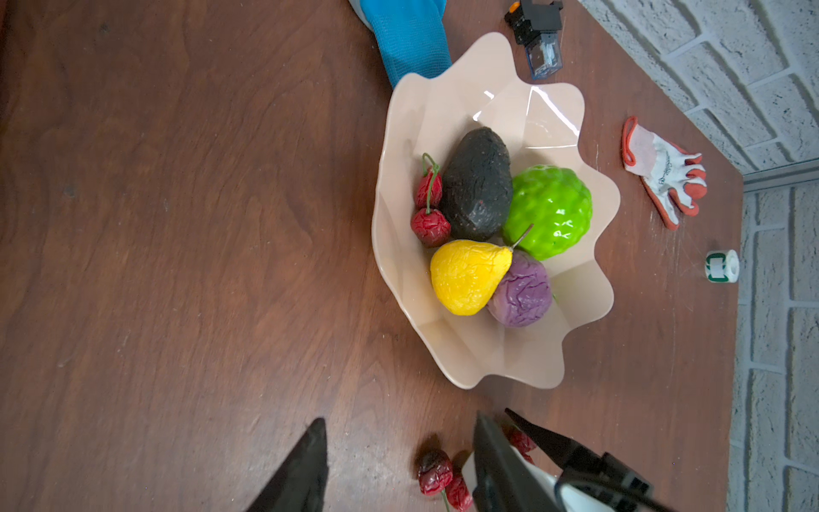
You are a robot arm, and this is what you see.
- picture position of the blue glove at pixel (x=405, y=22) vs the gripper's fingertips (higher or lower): higher
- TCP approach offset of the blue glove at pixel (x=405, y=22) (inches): 9.4
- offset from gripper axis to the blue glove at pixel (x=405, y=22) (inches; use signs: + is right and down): (0.2, -5.9)
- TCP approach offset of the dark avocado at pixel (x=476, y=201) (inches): 5.9
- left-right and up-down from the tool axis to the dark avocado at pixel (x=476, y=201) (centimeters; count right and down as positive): (5.7, -3.1)
